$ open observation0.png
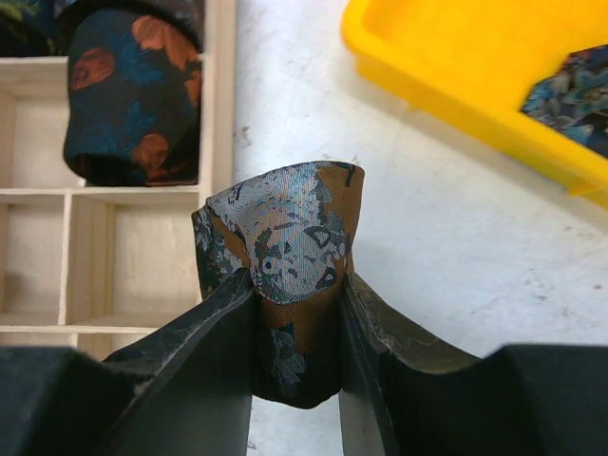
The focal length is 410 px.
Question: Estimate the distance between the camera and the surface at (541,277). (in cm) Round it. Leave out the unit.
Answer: 28

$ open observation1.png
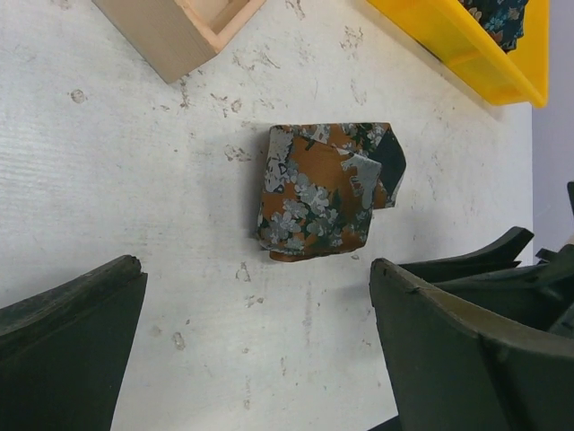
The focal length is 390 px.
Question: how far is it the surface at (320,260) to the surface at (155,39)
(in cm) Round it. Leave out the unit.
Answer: 20

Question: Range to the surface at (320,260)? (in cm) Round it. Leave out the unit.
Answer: 31

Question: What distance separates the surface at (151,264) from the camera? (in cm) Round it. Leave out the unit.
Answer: 21

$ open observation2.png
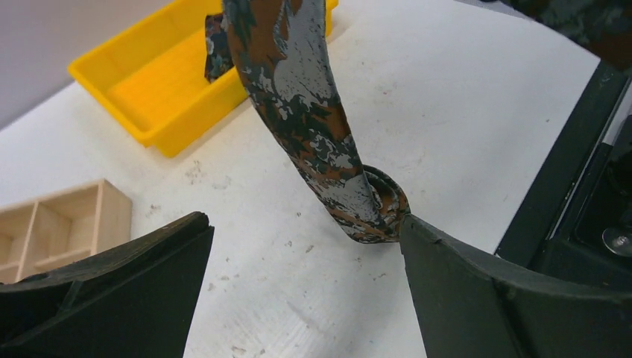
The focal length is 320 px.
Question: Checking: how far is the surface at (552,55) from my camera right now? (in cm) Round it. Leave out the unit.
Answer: 46

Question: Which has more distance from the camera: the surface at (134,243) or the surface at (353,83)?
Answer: surface at (353,83)

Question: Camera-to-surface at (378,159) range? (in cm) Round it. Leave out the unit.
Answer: 41

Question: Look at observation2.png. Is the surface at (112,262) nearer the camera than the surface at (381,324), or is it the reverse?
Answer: surface at (112,262)

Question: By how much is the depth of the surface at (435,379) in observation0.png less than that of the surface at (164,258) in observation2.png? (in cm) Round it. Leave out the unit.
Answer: 6

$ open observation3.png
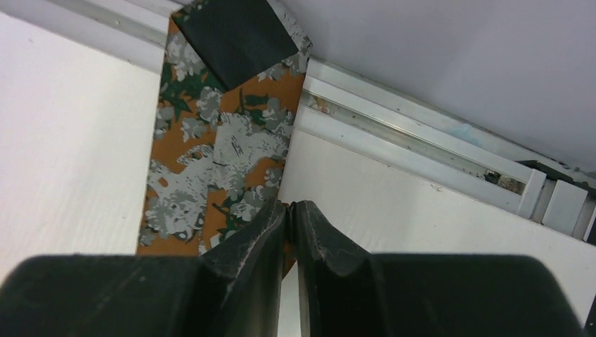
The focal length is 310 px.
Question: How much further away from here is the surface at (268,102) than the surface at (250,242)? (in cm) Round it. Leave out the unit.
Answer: 8

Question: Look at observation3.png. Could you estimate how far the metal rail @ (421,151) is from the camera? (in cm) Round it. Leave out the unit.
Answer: 20

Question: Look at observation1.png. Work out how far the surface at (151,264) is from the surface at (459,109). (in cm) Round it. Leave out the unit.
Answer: 44

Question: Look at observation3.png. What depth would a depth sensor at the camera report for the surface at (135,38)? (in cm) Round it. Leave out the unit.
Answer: 18

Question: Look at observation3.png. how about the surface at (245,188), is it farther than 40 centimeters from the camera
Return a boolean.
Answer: False

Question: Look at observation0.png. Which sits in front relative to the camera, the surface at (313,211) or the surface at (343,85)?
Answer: surface at (313,211)

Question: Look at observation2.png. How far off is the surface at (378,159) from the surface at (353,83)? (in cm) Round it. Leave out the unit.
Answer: 14

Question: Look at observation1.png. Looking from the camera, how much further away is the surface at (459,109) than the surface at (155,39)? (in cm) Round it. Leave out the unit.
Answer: 30

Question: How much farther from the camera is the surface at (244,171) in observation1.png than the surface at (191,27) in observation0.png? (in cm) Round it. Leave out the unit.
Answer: 5

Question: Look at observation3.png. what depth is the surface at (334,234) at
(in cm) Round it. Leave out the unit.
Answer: 10

